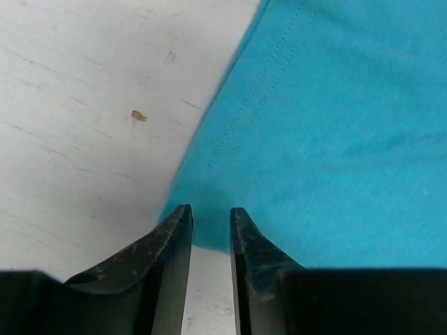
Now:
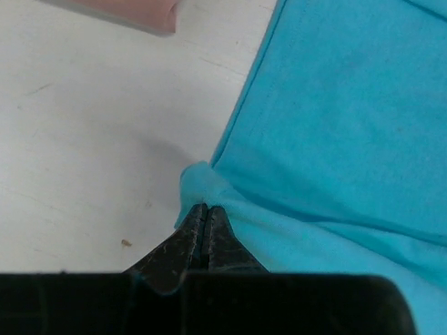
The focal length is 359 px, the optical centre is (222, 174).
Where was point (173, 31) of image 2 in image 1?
out of view
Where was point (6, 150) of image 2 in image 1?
out of view
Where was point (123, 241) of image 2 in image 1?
[134, 113]
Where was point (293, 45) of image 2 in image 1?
out of view
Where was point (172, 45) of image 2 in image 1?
out of view
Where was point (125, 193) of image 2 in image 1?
[138, 40]
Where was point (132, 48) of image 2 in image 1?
out of view
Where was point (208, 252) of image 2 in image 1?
on the gripper
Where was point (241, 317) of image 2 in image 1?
on the gripper
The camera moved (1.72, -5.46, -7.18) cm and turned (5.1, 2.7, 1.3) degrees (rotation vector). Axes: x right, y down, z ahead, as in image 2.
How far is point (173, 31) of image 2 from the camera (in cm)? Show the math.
Match in image 1: out of view, so can't triangulate
Estimated depth ≈ 20.4 cm
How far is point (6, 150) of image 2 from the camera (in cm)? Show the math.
Match in image 1: out of view, so can't triangulate
Estimated depth ≈ 22.4 cm
